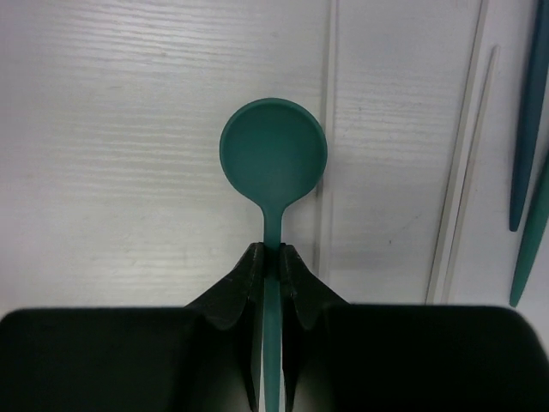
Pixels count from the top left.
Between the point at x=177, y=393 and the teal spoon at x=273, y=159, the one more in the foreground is the point at x=177, y=393.
